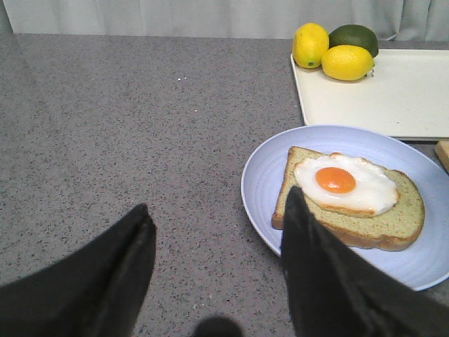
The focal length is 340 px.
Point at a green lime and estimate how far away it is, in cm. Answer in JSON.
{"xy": [359, 35], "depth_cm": 56.3}
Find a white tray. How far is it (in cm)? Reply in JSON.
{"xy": [401, 103], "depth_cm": 53.1}
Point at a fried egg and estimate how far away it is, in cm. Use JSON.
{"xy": [346, 185], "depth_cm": 34.8}
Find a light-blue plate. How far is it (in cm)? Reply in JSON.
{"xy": [419, 266], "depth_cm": 31.3}
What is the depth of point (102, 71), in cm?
61.0
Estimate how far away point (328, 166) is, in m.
0.37
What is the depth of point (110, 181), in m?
0.41
